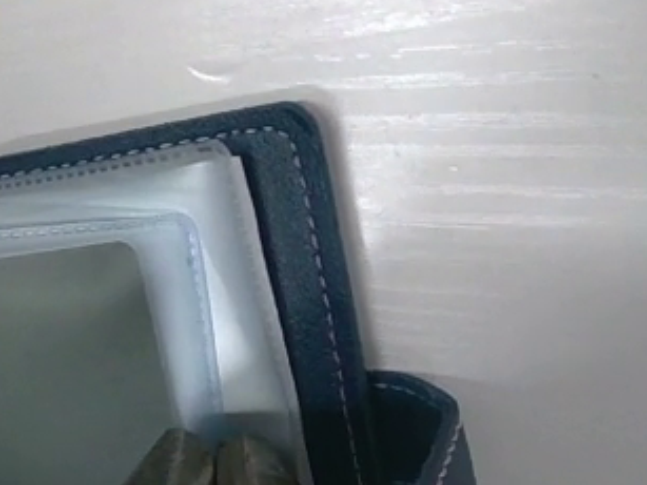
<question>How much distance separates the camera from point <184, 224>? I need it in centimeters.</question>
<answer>13.7 cm.</answer>
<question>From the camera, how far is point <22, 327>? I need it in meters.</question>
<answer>0.146 m.</answer>
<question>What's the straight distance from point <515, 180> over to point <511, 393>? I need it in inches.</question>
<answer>1.2 in.</answer>
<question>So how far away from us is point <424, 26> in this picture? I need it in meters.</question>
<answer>0.125 m.</answer>
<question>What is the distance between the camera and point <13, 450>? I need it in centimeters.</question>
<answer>15.2 cm.</answer>
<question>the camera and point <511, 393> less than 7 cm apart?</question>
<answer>No.</answer>
